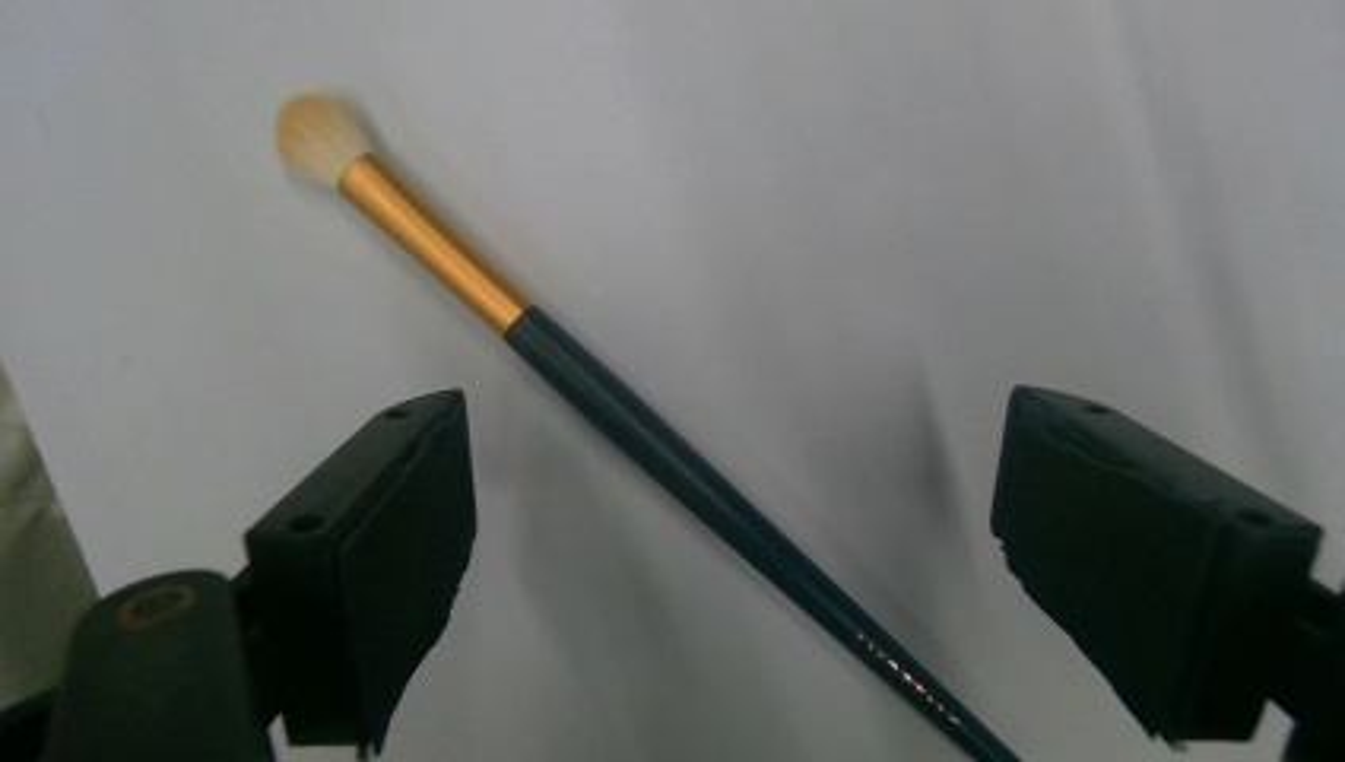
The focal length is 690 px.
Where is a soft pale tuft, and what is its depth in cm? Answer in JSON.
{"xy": [318, 134], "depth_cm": 10.3}
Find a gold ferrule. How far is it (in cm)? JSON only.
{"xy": [372, 185], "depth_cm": 10.3}
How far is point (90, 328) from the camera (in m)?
0.113
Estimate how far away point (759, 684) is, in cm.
11.6
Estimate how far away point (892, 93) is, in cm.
10.7
